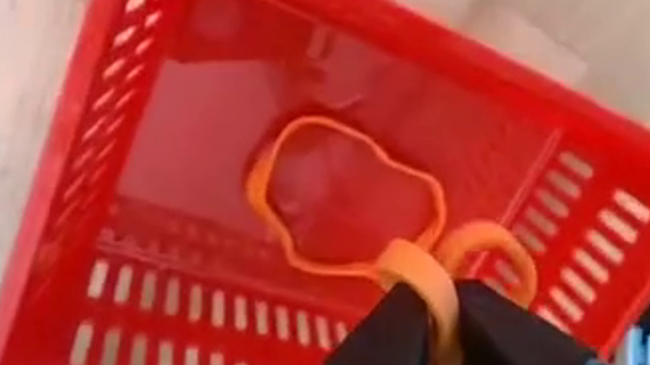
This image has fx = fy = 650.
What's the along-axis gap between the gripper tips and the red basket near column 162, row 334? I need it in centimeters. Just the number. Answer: 5.7
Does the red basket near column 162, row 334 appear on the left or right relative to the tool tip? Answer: left
